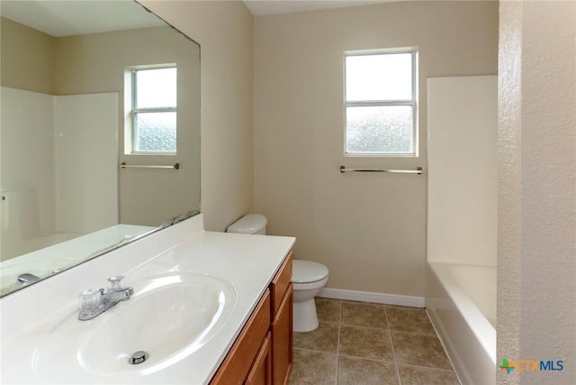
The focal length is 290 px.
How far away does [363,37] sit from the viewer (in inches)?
96.6

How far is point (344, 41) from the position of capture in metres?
2.48

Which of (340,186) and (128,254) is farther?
(340,186)

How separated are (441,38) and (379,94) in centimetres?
60

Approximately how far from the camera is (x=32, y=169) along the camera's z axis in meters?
0.86

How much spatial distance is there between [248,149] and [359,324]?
5.52ft

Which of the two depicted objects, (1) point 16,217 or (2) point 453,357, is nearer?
(1) point 16,217

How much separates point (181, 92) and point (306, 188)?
1.39m

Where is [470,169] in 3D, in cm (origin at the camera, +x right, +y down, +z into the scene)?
(147, -19, 236)

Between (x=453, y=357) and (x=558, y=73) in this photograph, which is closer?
(x=558, y=73)

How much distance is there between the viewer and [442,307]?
205cm

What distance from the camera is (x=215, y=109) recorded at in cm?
193

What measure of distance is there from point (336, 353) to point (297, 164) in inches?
59.2

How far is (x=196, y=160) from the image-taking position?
5.57 feet

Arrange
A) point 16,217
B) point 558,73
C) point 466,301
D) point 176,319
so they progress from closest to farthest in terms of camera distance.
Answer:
point 558,73 → point 16,217 → point 176,319 → point 466,301

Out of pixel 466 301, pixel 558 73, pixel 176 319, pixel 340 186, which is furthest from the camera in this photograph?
pixel 340 186

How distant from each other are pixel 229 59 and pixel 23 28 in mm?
1469

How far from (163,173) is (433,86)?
2126 millimetres

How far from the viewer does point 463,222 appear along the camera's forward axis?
2.39m

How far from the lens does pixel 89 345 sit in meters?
0.75

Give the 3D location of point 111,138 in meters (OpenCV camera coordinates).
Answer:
(-0.69, -0.21, 1.14)

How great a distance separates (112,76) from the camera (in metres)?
1.13

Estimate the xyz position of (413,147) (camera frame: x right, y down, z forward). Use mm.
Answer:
(1071, -384, 2496)
